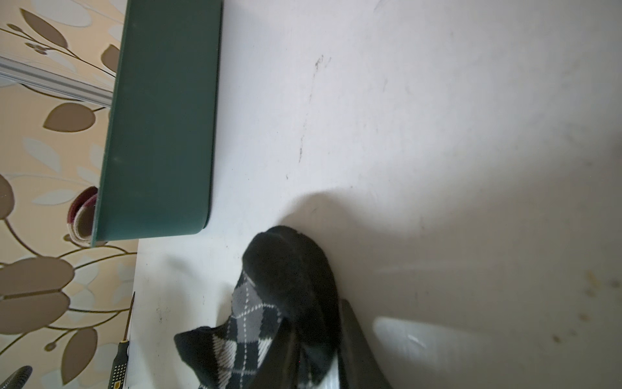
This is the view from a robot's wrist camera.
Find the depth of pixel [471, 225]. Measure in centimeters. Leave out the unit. 6.9
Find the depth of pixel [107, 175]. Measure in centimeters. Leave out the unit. 16.7
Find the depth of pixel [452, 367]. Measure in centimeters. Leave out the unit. 6.9
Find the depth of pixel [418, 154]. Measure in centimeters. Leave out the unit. 8.1
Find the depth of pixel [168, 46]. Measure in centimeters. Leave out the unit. 21.3
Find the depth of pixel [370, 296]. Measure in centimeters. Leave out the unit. 9.2
